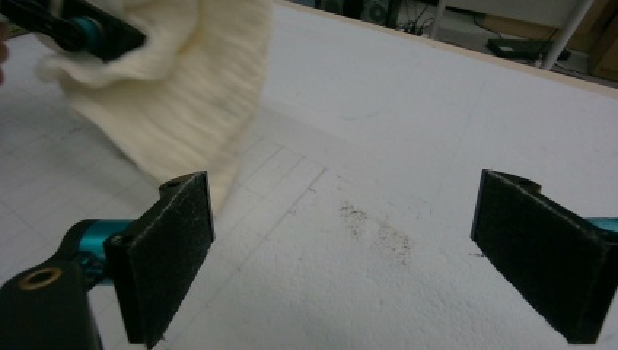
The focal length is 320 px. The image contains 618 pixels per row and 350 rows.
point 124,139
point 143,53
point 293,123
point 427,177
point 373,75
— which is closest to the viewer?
point 143,53

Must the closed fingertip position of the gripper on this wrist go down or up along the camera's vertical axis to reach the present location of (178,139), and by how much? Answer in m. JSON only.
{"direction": "up", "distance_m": 0.029}

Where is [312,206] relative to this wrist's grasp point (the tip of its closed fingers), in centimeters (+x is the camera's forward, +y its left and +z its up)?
(9.2, 0.6, -1.4)

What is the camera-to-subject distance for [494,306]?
0.163 metres

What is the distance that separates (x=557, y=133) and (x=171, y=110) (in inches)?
12.30

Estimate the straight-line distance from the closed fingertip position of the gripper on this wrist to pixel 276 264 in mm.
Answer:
80

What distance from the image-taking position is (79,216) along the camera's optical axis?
0.626 feet

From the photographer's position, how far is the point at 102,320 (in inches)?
5.91

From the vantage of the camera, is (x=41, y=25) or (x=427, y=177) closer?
(x=41, y=25)

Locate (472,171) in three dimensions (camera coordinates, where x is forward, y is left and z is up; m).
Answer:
(0.234, -0.122, 0.002)

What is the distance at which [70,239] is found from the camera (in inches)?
2.84

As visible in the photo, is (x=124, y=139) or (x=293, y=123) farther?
(x=293, y=123)

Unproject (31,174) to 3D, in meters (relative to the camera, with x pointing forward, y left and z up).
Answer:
(0.213, 0.188, 0.000)

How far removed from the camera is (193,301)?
6.24 inches

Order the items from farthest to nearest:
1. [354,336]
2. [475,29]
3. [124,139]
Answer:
1. [475,29]
2. [124,139]
3. [354,336]

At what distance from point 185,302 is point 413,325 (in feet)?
0.371

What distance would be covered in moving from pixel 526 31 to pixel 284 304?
2566mm

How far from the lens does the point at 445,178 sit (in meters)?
0.228

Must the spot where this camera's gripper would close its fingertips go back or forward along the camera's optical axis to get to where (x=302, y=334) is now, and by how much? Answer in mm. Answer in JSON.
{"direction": "forward", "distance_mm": 37}

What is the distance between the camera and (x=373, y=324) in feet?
0.507

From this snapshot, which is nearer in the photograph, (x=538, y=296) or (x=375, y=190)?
(x=538, y=296)

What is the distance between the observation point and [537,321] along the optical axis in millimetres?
159

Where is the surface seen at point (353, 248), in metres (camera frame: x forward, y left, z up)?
(0.184, -0.026, -0.043)

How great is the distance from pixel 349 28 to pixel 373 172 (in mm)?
270

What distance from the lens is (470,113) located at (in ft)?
0.948

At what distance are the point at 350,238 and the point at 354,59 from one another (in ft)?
0.780

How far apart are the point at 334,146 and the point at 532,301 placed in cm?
18.4
